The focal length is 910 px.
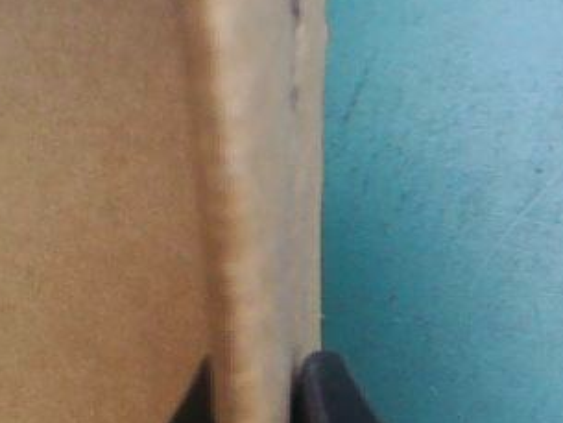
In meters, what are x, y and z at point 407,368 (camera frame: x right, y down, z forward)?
(0.048, 0.060, 0.354)

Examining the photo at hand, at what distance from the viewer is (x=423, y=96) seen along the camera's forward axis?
369mm

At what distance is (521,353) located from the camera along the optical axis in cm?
34.6

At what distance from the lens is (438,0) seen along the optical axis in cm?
37.4

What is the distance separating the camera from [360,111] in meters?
0.374

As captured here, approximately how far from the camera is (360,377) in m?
0.357

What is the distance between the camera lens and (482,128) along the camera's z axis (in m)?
0.362

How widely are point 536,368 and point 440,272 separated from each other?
0.049 meters

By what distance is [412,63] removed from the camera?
0.372 meters

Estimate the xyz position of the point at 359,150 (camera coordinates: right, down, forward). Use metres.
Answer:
(0.032, -0.025, 0.372)

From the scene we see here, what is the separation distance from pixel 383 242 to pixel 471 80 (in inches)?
2.93

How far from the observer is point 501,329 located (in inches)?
13.74

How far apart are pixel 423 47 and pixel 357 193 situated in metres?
0.066

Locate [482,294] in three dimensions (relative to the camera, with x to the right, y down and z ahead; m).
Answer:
(0.077, 0.032, 0.353)

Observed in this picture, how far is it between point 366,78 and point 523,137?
0.067 metres

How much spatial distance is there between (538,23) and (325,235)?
0.392 feet

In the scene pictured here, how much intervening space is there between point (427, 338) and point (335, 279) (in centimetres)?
4.2

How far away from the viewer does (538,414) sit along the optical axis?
0.342 m
